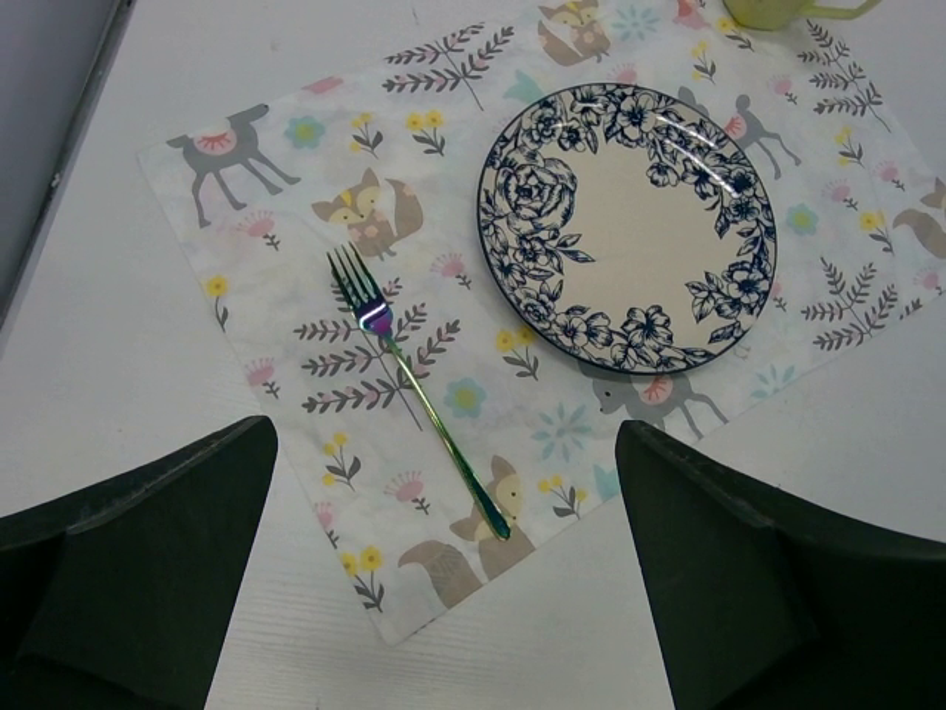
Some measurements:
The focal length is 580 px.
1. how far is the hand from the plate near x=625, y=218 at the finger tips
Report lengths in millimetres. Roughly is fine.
311
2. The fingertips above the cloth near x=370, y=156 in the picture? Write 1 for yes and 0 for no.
0
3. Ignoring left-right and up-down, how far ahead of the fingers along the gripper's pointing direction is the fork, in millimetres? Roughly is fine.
190
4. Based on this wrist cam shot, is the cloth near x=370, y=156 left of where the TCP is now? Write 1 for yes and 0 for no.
1
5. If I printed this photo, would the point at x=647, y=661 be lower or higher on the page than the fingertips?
lower
